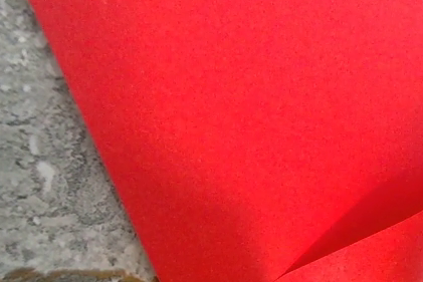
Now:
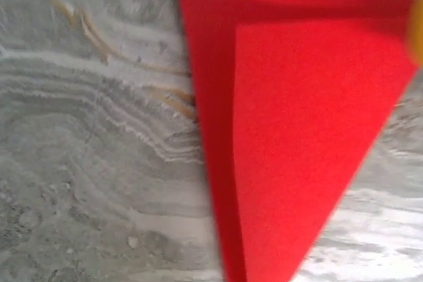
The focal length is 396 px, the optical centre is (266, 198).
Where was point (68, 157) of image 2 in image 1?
out of view
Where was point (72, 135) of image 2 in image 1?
out of view
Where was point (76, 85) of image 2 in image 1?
out of view
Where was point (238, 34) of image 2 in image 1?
out of view
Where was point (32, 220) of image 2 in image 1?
out of view
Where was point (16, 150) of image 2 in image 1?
out of view
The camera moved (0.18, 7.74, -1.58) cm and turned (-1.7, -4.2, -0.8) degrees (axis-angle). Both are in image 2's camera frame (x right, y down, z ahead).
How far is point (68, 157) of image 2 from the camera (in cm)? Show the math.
Match in image 1: out of view, so can't triangulate
Estimated depth: about 9.2 cm
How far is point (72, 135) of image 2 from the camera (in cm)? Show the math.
Match in image 1: out of view, so can't triangulate
Estimated depth: about 9.2 cm
